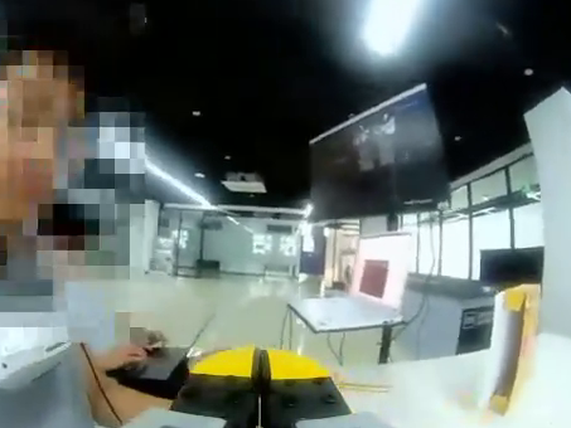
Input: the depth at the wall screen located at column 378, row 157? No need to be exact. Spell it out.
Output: seventy-eight centimetres
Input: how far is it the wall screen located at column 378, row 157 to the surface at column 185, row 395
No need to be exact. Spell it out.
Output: eighty-two centimetres
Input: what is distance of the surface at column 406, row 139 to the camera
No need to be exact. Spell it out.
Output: sixty-eight centimetres
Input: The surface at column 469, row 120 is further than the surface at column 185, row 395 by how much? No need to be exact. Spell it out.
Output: two hundred thirty-seven centimetres
